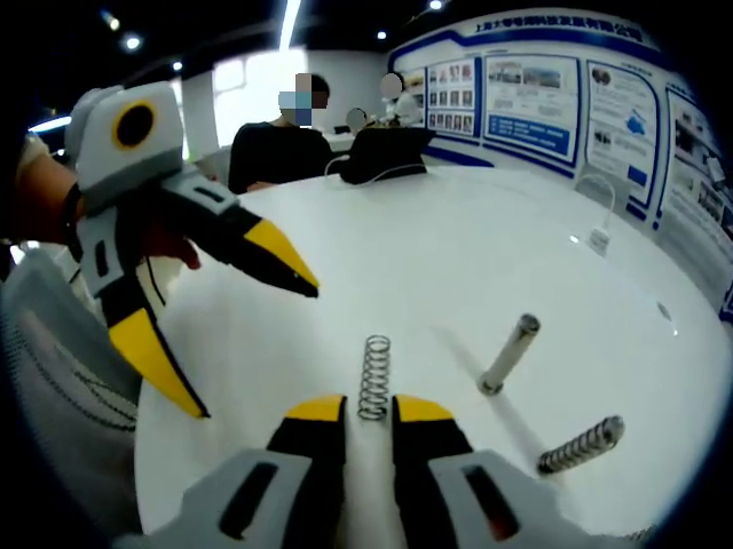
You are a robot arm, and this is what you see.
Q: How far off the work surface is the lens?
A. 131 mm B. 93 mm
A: A. 131 mm
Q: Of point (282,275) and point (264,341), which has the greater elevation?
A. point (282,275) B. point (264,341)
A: A. point (282,275)
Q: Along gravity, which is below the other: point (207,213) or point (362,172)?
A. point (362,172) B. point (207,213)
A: A. point (362,172)
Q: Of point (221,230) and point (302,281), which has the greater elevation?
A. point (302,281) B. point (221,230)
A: B. point (221,230)
